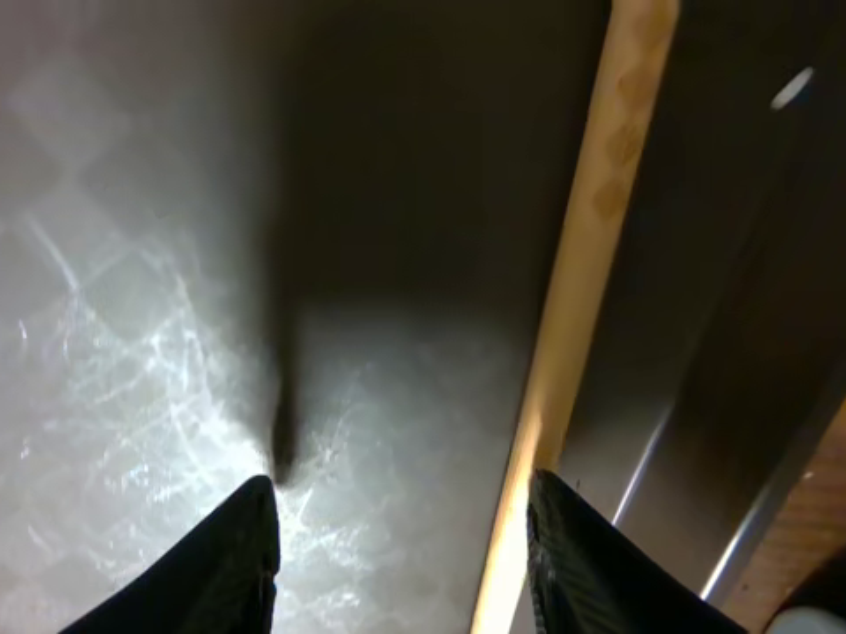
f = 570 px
The thin wooden chopstick at pixel column 593, row 210: lateral and vertical shift needed to align the TCP?
Right by 30 mm and up by 50 mm
What's the approach distance from the fingertips to the thin wooden chopstick at pixel column 593, row 210?
Around 11 mm
